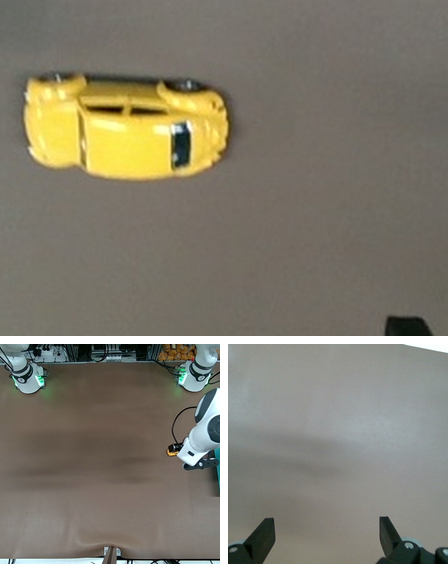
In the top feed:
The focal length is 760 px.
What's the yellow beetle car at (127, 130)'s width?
5.2 cm.
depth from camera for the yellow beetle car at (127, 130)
37.6 cm.
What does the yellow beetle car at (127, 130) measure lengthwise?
10.7 cm.
